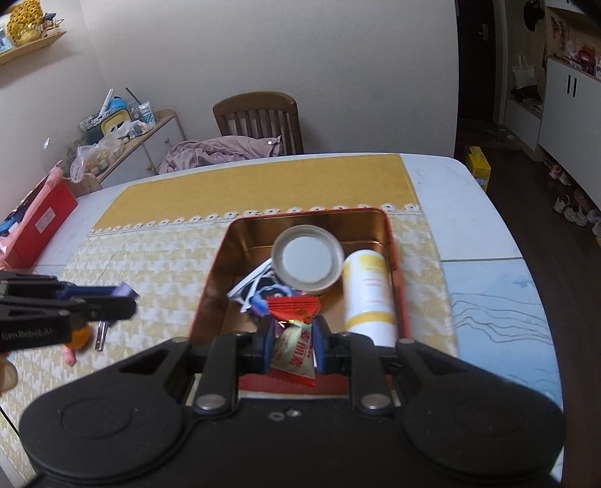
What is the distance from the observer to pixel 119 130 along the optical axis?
90.4 cm

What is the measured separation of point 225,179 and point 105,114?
0.880 meters

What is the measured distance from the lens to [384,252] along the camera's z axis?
1.031ft

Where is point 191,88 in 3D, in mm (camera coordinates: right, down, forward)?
(-466, -759, 1031)

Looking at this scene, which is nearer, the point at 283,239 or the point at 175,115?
the point at 283,239

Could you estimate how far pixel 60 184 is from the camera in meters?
0.611

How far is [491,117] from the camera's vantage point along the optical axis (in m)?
2.101

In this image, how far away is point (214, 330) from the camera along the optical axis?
0.893 ft

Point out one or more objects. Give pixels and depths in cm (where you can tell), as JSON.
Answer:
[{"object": "chair", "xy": [259, 120], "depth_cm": 109.0}, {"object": "red box", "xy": [41, 225]}, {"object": "yellow patterned cloth", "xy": [150, 263], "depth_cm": 40.3}, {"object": "lid", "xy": [308, 263], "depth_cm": 29.1}]

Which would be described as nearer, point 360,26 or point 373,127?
point 360,26

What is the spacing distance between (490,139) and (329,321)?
2.566 metres

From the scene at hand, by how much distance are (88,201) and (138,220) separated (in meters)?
0.374

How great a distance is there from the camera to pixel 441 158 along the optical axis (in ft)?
1.524

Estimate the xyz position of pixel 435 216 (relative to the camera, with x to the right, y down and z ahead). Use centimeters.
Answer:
(20.1, -5.8, 36.2)

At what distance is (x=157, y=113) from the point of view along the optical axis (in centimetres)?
109.0

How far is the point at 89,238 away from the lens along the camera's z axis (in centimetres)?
51.0

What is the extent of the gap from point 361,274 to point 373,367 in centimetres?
18.3

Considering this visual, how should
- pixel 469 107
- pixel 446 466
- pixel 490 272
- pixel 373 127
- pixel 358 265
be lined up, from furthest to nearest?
pixel 469 107 > pixel 373 127 > pixel 490 272 > pixel 358 265 > pixel 446 466
